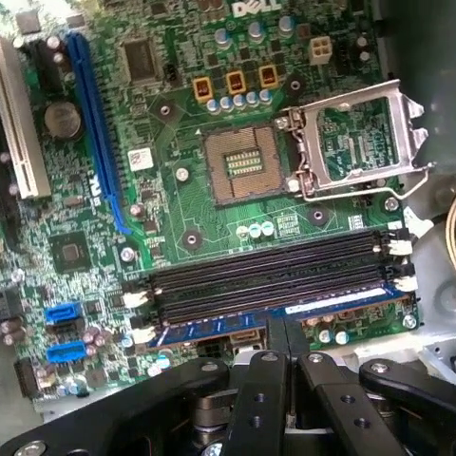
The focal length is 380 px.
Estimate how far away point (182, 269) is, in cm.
21.6
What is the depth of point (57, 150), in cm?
21.2
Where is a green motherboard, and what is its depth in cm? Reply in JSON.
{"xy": [171, 204], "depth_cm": 21.7}
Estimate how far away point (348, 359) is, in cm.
24.1
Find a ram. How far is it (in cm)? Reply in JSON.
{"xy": [337, 306], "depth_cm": 19.3}
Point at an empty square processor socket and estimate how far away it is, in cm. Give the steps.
Pixel: (239, 163)
Opposite edges: (236, 129), (251, 199)
Span in pixels = √((251 - 236)² + (199 - 129)²) = 72 px
Real span ≈ 4.0 cm
Depth = focal length × real span / span in pixels = 380 × 4.0 / 72 = 21.1 cm
